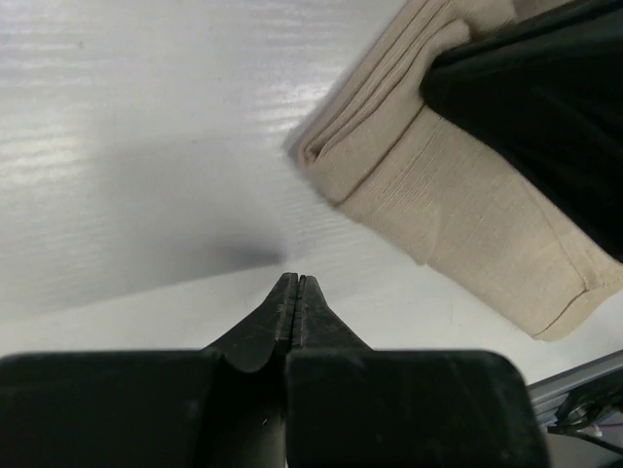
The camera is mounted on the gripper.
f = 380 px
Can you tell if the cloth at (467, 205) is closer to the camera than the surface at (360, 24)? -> No
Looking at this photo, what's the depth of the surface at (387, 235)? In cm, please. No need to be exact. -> About 17 centimeters
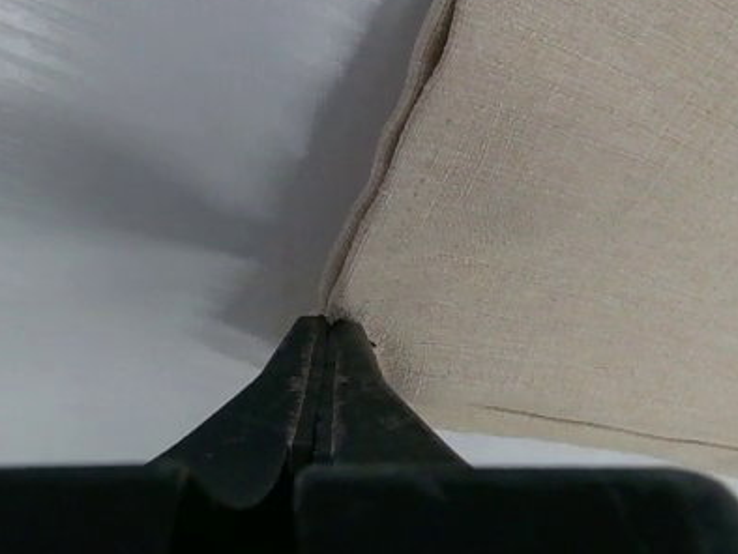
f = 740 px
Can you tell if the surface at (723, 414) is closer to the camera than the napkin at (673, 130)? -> No
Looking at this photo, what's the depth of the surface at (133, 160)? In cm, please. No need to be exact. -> About 14 centimeters
